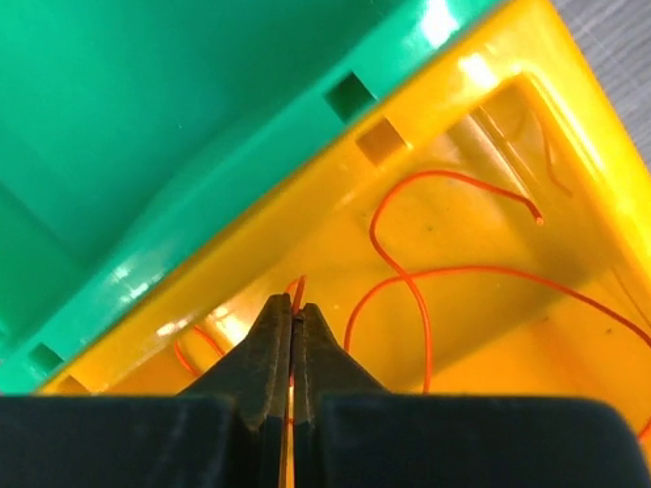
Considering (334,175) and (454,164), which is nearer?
(334,175)

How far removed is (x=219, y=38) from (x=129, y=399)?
147 mm

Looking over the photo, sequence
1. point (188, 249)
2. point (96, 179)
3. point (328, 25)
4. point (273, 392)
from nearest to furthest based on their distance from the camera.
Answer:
point (273, 392), point (188, 249), point (328, 25), point (96, 179)

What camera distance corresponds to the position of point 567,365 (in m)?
0.166

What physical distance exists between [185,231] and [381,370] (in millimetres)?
125

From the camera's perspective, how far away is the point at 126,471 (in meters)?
0.031

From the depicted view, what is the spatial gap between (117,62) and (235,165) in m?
0.092

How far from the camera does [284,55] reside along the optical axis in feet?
0.528

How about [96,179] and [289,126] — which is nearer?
[289,126]

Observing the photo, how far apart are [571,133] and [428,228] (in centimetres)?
8.9

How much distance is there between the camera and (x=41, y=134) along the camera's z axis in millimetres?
172

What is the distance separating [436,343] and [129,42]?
15.1 centimetres

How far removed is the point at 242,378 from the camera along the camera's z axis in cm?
8.7

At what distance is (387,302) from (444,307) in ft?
0.069

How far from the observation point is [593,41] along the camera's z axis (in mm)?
161

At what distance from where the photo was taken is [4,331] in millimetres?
152

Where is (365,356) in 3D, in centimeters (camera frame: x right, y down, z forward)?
(1.6, 4.4, 20.2)

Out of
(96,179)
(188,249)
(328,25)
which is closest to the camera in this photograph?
(188,249)

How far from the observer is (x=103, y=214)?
18.2cm

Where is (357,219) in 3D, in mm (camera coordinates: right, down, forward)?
(11, -8, 180)

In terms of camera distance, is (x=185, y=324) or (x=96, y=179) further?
(x=96, y=179)

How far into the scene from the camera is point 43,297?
0.549ft

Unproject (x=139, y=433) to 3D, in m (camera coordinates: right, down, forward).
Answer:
(-0.012, 0.012, 0.033)
